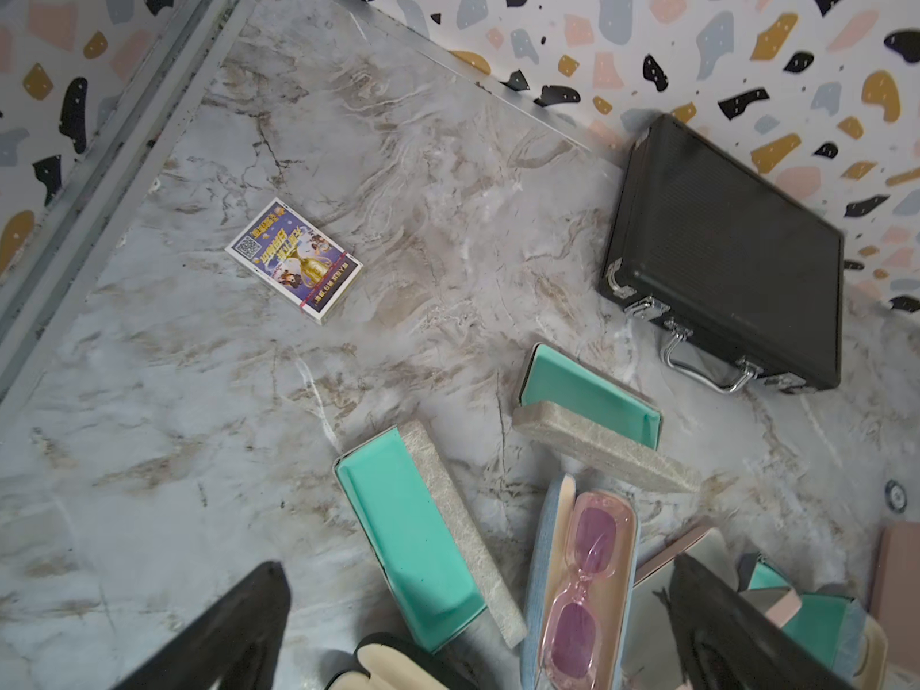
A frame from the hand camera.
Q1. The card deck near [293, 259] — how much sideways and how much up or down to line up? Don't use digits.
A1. left: fifteen centimetres, up: one centimetre

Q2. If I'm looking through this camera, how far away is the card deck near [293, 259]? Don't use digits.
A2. thirty-two centimetres

